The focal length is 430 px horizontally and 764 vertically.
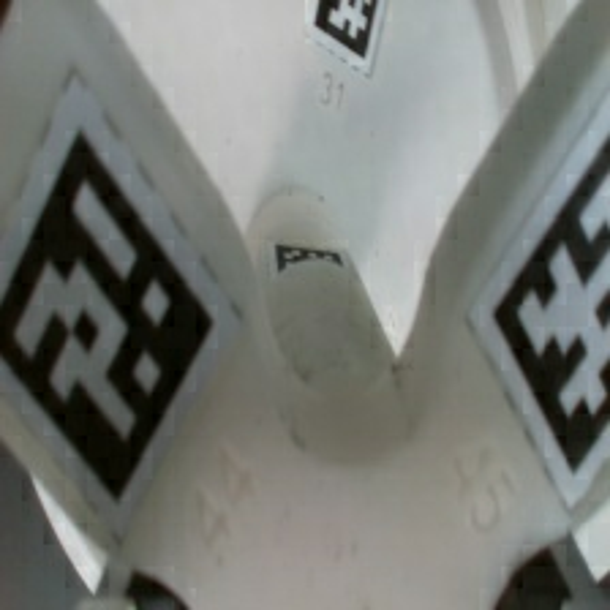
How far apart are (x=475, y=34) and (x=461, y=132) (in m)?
0.020

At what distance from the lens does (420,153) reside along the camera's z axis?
164 millimetres

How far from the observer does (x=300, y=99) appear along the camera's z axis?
154mm

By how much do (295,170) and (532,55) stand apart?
89 mm

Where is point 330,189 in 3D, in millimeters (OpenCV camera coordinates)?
(8, -23, 161)

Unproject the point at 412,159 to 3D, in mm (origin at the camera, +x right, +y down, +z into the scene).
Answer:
(39, -30, 164)

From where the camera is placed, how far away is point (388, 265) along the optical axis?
0.170m

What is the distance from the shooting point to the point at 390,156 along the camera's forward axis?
0.162 m

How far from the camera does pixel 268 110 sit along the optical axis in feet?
0.501

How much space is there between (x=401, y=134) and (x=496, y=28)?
0.129 ft

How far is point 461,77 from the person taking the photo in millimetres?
160

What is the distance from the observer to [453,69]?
15.9 cm

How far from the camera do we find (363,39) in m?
0.153

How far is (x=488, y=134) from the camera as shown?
16.6 cm

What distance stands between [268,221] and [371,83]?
0.047 metres

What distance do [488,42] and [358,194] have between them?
0.185 feet

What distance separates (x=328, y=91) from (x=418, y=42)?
0.112 feet

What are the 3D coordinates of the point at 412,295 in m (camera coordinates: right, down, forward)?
(0.042, -0.001, 0.174)
